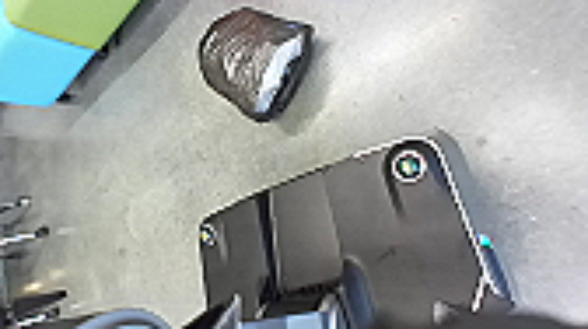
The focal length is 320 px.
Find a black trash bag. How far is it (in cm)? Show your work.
Position in the image: (257, 43)
Endpoints: (208, 36), (299, 81)
Span in pixels = sqrt((299 - 208)**2 + (81 - 36)**2) = 102 px
True span ~ 30.5 cm
Depth = focal length * true span / span in pixels = 320 * 30.5 / 102 = 95.7 cm
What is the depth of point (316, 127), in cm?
97.4
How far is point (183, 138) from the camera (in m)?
1.312
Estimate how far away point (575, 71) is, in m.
0.657
